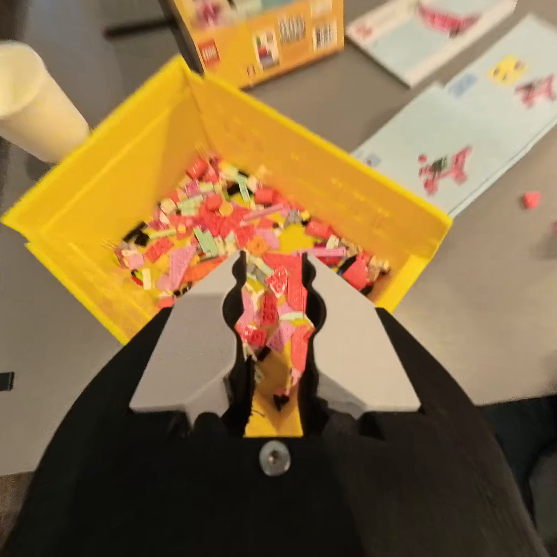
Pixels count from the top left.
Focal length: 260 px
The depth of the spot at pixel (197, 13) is 31 cm.
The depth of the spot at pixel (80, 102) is 37 cm.
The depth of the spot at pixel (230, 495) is 4 cm.
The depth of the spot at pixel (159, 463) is 5 cm.
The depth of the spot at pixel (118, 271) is 28 cm.
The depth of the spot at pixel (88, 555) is 4 cm.
